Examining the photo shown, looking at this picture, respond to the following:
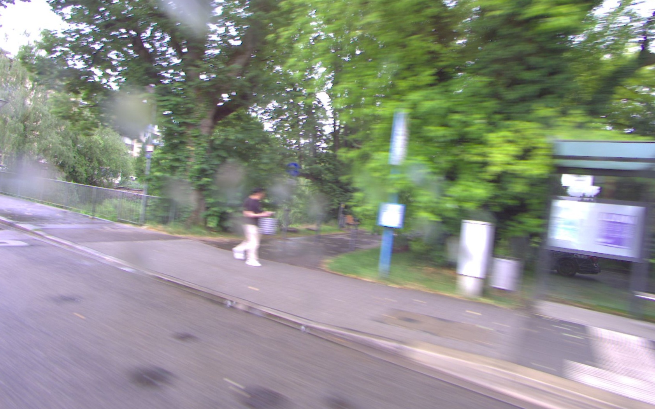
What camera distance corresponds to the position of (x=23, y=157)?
4835 centimetres

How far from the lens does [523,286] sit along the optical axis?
8311 mm

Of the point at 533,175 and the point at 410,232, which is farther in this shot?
the point at 410,232

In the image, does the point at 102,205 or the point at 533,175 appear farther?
the point at 102,205

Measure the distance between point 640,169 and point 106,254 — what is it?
33.4 feet

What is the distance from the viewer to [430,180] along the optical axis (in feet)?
26.7

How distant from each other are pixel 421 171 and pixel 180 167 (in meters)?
8.22

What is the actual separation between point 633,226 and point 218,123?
40.1 ft

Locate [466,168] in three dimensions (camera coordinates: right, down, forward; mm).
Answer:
(3083, -770, 8482)

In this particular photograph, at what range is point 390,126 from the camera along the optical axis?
8.90 meters

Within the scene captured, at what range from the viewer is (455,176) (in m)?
8.61

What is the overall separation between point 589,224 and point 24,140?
63.2m

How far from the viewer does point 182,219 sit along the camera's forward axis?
12445mm

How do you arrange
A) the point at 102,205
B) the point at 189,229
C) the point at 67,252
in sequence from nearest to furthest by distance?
the point at 67,252 → the point at 189,229 → the point at 102,205

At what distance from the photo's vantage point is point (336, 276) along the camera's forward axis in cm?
809

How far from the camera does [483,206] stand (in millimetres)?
8765

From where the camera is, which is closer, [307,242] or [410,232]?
[410,232]

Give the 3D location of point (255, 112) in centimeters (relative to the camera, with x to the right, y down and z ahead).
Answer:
(-264, -328, 1424)

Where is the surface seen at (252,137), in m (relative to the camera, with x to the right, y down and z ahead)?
(-2.63, -2.25, 13.51)

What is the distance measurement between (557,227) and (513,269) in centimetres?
179

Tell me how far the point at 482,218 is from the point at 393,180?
2075 millimetres

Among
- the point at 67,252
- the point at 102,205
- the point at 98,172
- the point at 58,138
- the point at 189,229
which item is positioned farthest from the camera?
the point at 98,172

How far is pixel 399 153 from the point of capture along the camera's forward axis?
309 inches
